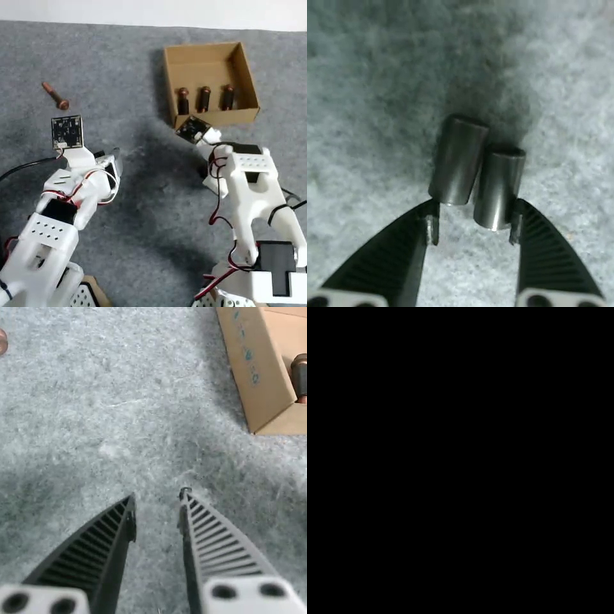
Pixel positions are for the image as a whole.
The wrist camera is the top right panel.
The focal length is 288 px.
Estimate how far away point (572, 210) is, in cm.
14.3
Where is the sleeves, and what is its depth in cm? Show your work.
Pixel: (458, 167)
Opposite edges: (448, 203), (467, 117)
Apparent size = √((467 − 448)² + (203 − 117)²) = 88 px
Physical size ≈ 3.4 cm
Distance from the camera = focal length × physical size / apparent size = 288 × 3.4 / 88 = 11.1 cm
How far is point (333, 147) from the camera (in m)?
0.12
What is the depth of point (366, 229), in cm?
13.4
